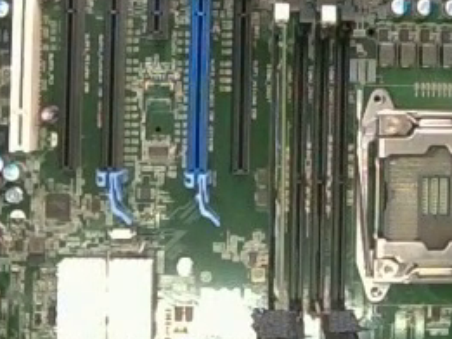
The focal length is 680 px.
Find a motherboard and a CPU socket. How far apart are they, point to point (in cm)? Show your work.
Motherboard: pixel (243, 109), depth ≈ 33.3 cm
CPU socket: pixel (435, 184), depth ≈ 33.4 cm
Difference across the image ≈ 10.1 cm
Depth difference = 33.4 − 33.3 = 0.1 cm
Distance = √(difference across the image² + depth difference²) = √(10.1² + 0.1²) = 10.1 cm
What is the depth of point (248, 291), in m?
0.332
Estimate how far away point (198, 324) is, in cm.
33.0
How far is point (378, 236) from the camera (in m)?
0.332
